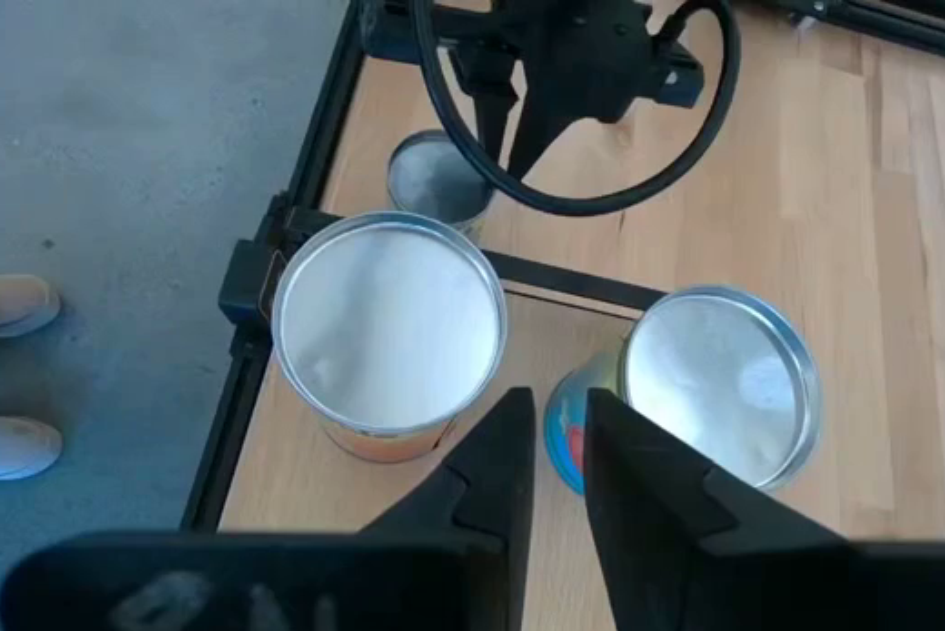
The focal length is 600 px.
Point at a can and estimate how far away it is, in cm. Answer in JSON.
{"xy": [387, 300], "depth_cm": 18.1}
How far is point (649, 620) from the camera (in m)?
0.074
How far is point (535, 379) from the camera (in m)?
0.436
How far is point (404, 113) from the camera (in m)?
0.490
